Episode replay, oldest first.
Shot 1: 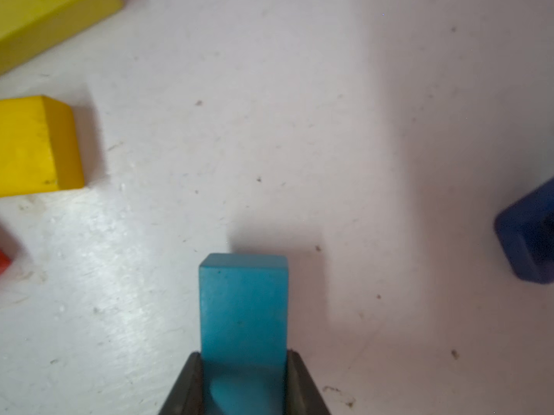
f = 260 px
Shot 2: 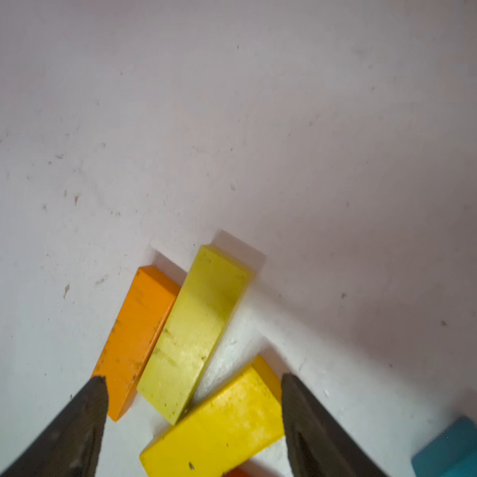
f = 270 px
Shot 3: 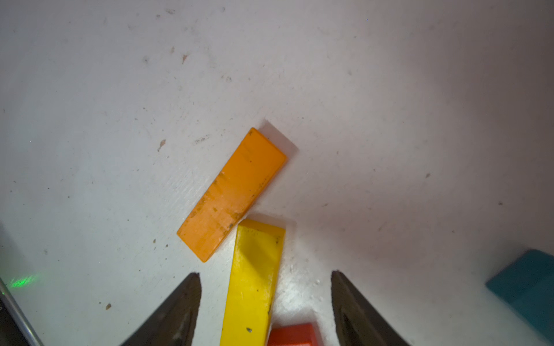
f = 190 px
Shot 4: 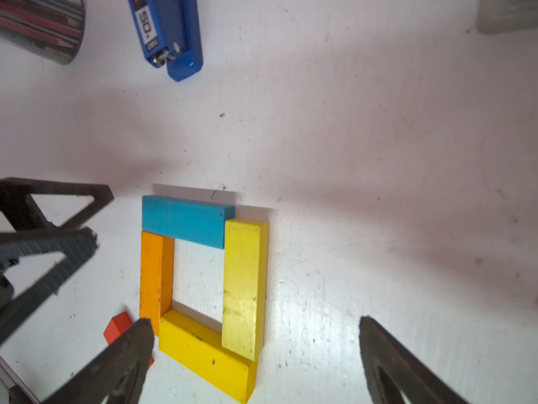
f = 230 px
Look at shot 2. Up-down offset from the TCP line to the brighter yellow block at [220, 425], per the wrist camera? Down: 5.2 cm.
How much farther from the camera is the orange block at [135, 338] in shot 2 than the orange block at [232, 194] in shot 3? 3.3 cm.
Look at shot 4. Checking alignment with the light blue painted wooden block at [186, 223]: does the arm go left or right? Left.
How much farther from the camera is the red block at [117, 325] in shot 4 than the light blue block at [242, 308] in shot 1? 15.0 cm.
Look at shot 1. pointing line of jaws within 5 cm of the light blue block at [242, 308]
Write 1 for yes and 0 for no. 1
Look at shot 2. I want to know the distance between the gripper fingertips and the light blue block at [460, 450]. About 9.7 cm.
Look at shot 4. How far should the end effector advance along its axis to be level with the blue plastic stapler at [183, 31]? About 15.1 cm.
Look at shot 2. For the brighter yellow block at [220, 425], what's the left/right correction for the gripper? Right: 1.0 cm.
